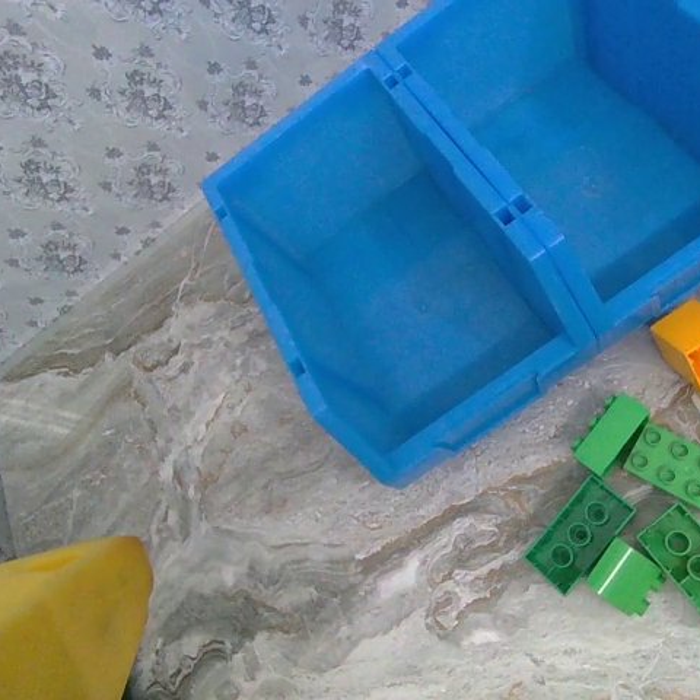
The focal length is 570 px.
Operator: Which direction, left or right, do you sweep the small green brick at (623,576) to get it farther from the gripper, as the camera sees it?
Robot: Right
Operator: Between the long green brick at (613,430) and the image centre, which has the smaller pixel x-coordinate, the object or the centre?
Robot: The centre
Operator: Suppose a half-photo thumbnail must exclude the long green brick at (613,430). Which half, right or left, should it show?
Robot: Left
